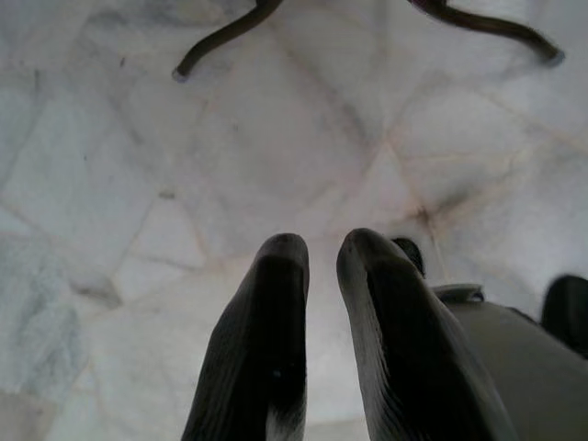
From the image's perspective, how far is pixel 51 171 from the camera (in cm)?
80.5

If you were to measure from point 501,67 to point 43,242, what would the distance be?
3.068 feet

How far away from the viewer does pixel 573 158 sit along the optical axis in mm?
604

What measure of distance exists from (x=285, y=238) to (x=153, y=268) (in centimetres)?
68.4

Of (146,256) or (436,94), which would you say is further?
(146,256)

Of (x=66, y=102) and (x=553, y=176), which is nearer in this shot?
(x=553, y=176)

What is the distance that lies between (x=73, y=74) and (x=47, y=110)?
9.9 cm

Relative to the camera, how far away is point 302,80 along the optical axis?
26.66 inches

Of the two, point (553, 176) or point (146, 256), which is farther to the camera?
point (146, 256)

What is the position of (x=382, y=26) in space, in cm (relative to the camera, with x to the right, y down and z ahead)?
(14.6, -33.7, 65.4)

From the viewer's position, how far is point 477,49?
0.626 meters

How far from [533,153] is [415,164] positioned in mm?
186

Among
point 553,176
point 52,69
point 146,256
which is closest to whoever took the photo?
point 553,176

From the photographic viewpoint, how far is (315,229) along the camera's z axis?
67.2cm

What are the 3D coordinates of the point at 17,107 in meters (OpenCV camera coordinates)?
(-0.636, -0.252, 0.847)

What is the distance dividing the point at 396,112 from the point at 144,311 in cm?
60.0

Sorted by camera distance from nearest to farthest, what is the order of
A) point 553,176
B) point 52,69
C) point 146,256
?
point 553,176 → point 146,256 → point 52,69

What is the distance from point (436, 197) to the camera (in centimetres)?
63.9

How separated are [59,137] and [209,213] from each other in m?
0.405

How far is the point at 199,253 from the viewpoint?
708 millimetres

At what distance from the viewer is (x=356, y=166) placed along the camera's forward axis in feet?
2.170

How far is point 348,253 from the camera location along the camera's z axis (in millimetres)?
91

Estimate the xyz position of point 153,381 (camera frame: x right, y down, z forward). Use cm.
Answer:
(-28.2, 31.6, 72.8)
